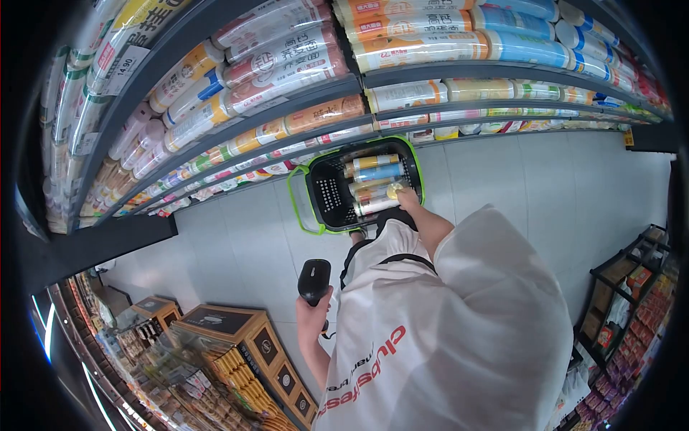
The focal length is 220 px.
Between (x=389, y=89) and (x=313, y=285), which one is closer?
(x=313, y=285)

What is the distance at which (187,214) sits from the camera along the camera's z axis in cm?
185.9

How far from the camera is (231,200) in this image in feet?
5.443

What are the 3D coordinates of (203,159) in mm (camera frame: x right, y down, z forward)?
(-591, -203, 715)

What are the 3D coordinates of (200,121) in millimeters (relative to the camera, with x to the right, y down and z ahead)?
(-324, -192, 364)

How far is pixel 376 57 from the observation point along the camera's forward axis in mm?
293

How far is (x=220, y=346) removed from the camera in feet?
3.918

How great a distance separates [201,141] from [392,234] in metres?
0.527

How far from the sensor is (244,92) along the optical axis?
333mm

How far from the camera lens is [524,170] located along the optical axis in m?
1.227

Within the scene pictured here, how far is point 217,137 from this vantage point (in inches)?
17.56

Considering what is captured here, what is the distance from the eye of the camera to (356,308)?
384 millimetres

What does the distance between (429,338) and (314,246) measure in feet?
4.530

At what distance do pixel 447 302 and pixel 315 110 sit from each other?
0.607 meters

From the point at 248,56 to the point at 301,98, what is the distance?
168mm

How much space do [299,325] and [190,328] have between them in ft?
6.084

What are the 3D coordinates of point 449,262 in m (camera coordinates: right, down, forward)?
(0.139, 0.073, 0.280)

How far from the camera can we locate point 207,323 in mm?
1546

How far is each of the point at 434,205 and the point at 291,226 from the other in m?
1.020
